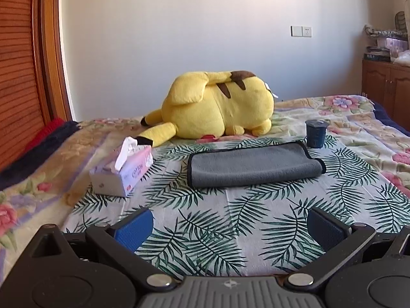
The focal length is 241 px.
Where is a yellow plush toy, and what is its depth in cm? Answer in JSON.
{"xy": [220, 113], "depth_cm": 76.6}
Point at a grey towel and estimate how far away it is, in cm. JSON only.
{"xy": [253, 168], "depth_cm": 51.7}
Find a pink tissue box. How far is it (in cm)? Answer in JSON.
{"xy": [121, 171], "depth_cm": 43.1}
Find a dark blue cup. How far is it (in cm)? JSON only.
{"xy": [317, 134], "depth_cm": 61.0}
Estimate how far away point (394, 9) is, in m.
1.50
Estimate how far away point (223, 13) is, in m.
1.51
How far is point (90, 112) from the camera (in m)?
1.70
